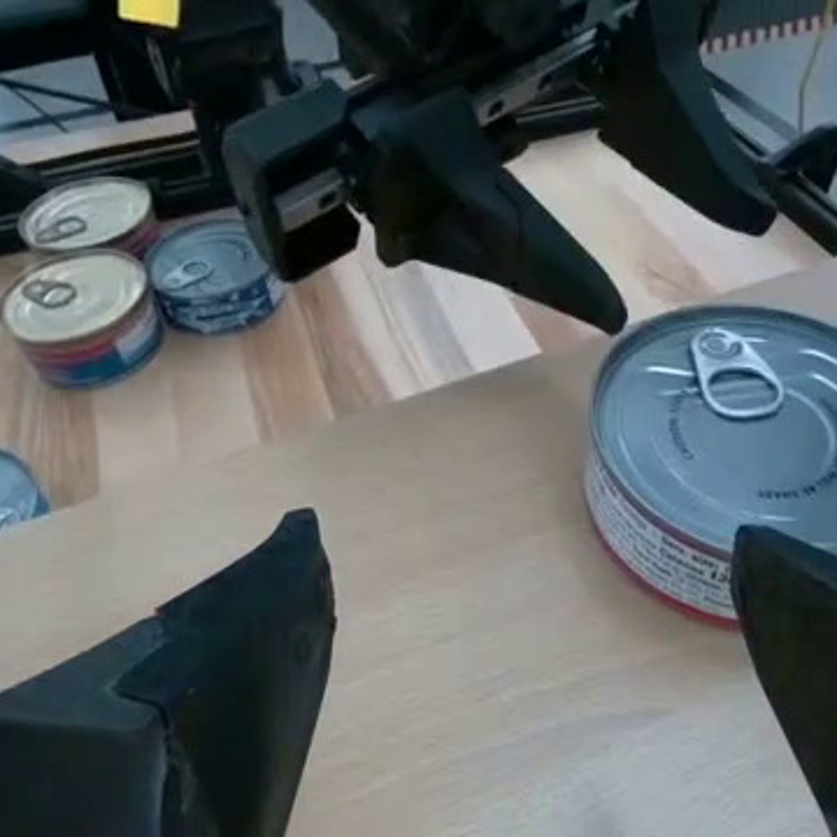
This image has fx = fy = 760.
In 3D, how far are the fingertips from the blue-and-red-labelled round tin at pixel (80, 317) (cm)? Roughly is fine. Leave out the unit.
41
remaining fingertip advance to the blue-labelled tin at pixel (219, 291) (cm)? Roughly is fine. Leave out the unit.
37
Camera view: the blue-labelled tin at pixel (219, 291) left or right of the gripper?
left
